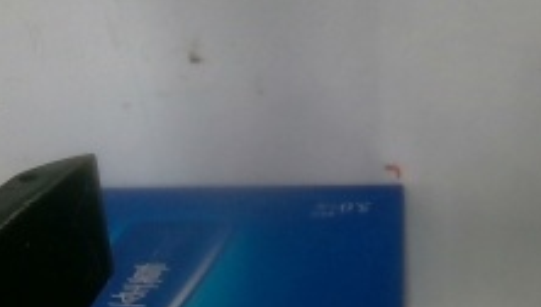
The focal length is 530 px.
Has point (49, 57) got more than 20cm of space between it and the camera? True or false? True
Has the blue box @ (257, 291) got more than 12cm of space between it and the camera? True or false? True
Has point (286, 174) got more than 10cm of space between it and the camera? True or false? True
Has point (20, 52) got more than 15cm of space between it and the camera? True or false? True
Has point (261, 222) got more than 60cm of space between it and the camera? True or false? False
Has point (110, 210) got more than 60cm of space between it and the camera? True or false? False
